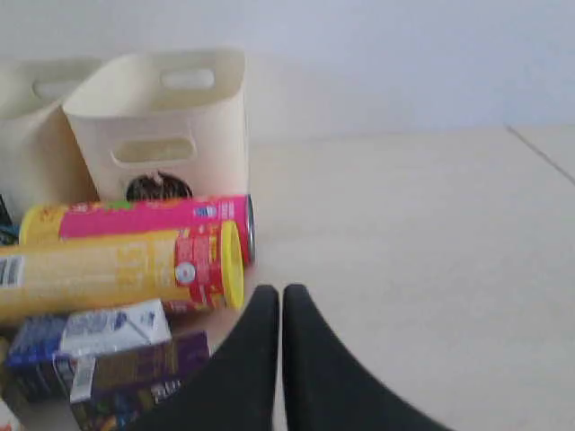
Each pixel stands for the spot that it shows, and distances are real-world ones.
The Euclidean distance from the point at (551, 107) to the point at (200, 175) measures 22.0 in.
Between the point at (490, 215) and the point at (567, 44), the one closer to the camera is the point at (490, 215).
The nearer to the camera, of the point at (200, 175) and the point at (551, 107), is the point at (200, 175).
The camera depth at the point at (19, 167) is 17.2 in.
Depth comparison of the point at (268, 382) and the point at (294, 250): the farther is the point at (294, 250).
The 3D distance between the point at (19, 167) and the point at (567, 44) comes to 28.2 in.
